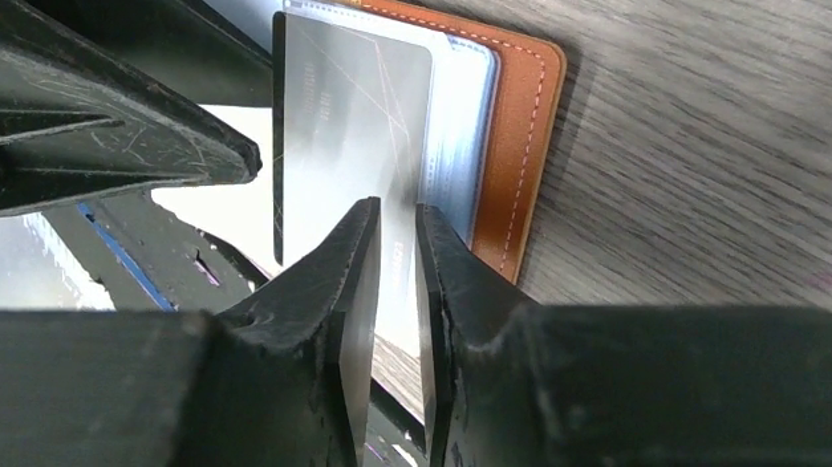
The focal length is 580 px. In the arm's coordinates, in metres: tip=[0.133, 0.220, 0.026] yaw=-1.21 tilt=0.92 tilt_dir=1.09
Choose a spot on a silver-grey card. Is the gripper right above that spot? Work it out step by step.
Silver-grey card: at (349, 122)
Going straight down, the gripper lands at: (403, 210)
Error right in the image: about -0.016 m
Error up in the image: about 0.022 m
Image right, in the arm's axes = (cos(yaw), sin(yaw)) = (cos(-1.21), sin(-1.21)) = (0.353, -0.936)
Image up, in the arm's axes = (-sin(yaw), cos(yaw)) = (0.936, 0.353)
Move = error right * image right + error up * image up = -0.016 * (0.353, -0.936) + 0.022 * (0.936, 0.353) = (0.015, 0.023) m
Goal = tip + move = (0.133, 0.220) + (0.015, 0.023) = (0.148, 0.243) m
Distance to move = sqrt(0.015^2 + 0.023^2) = 0.027 m
Lined up (within 0.02 m)? 0.027 >= 0.02, so no
